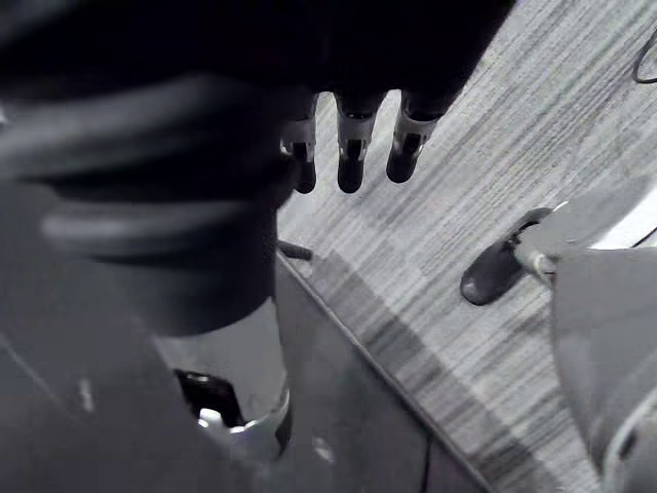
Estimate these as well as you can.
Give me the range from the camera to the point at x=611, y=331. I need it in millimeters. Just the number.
122

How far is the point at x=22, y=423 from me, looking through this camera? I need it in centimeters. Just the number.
11.7

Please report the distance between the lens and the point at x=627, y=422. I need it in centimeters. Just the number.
9.3

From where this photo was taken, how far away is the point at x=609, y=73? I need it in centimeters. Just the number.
48.0

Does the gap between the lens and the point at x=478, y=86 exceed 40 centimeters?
yes

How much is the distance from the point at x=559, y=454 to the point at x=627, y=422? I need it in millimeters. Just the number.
553

